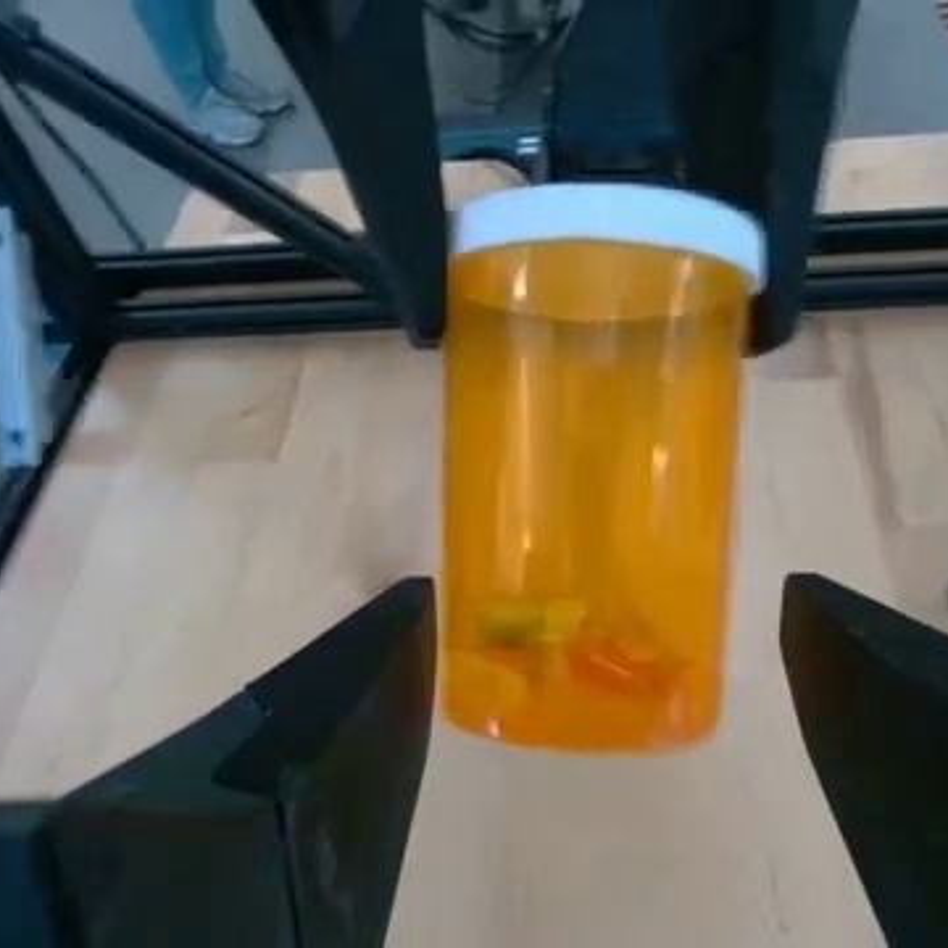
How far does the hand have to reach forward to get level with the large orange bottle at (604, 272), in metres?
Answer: 0.005 metres
